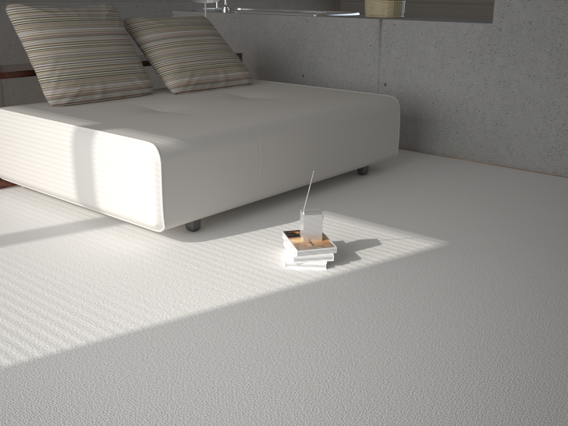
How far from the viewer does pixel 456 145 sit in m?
5.22

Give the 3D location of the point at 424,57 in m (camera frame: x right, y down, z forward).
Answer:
(1.08, -1.19, 5.22)

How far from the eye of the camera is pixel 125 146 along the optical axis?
336 cm

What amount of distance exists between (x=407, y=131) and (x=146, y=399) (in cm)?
382

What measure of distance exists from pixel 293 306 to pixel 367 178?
2057 mm

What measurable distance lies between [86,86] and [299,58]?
228 centimetres

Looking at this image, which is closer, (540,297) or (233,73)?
(540,297)

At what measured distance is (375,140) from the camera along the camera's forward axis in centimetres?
459

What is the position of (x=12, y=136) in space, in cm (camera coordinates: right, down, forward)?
(-157, -44, 403)

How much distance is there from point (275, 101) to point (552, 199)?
72.6 inches

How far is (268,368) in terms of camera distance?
2.32 metres

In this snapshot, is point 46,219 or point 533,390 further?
point 46,219

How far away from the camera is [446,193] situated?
14.1 feet

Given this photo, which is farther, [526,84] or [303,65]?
[303,65]

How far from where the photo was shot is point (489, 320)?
2.65m

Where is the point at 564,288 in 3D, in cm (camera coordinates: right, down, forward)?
(120, 32, 294)

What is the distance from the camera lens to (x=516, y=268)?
3.15 meters

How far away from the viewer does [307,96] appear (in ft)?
15.5

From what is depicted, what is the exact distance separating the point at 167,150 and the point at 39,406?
1454 millimetres

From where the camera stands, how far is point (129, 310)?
273cm

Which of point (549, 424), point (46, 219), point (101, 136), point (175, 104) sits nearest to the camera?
point (549, 424)

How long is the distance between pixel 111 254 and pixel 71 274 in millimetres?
264

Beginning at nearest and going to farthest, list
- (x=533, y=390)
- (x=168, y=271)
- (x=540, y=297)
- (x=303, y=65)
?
(x=533, y=390), (x=540, y=297), (x=168, y=271), (x=303, y=65)
